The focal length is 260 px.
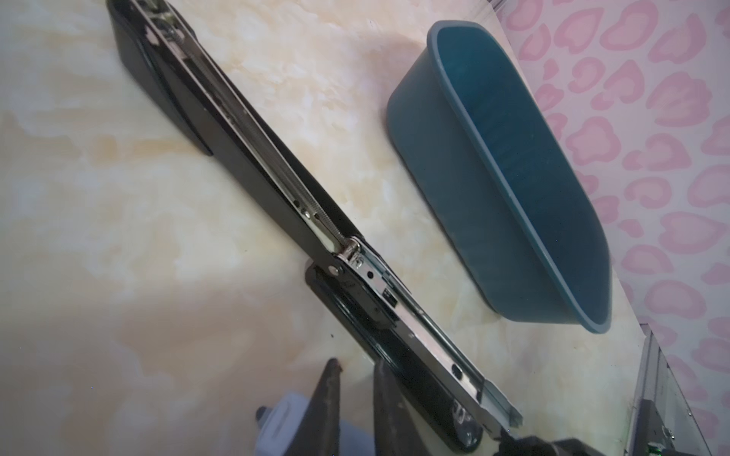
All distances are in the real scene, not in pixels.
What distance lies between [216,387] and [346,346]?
6.3 centimetres

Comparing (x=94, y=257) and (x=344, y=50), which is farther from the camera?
(x=344, y=50)

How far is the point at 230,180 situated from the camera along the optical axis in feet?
0.435

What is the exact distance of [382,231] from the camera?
18.1 centimetres

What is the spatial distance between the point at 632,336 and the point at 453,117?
20.89 inches

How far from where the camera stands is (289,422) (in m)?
0.103

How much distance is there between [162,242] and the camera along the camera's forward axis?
10.9 cm

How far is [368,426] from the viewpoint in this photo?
0.134 meters

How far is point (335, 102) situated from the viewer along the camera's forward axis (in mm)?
194

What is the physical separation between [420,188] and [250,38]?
160mm

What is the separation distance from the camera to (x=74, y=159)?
0.332 ft

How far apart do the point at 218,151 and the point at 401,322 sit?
0.120m

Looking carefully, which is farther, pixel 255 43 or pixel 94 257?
pixel 255 43

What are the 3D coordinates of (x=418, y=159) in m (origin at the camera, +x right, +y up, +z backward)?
(0.049, 0.049, -0.199)

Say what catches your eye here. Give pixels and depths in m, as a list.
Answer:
- black stapler (272, 178): 0.117 m
- bin (454, 189): 0.187 m

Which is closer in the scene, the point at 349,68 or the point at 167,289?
the point at 167,289

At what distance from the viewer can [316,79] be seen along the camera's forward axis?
0.625 feet

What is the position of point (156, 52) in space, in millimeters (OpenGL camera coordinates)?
(-82, 68, -106)
